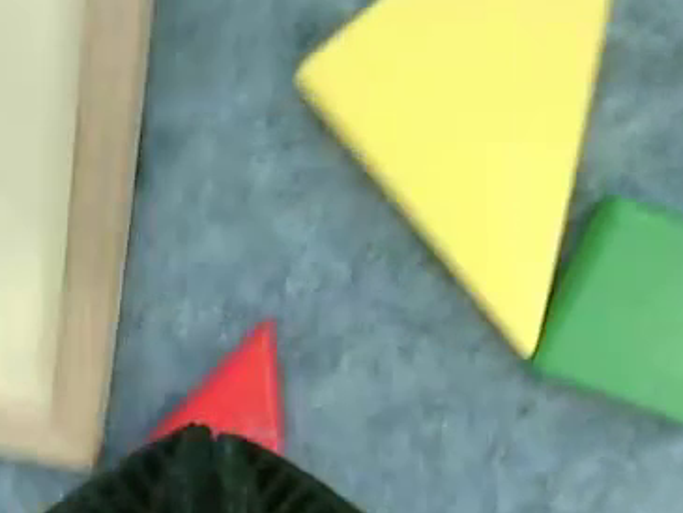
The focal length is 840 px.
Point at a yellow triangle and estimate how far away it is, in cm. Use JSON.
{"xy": [457, 87], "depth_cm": 14.1}
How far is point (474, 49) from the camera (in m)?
0.139
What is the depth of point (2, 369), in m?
0.168
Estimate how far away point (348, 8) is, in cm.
14.6
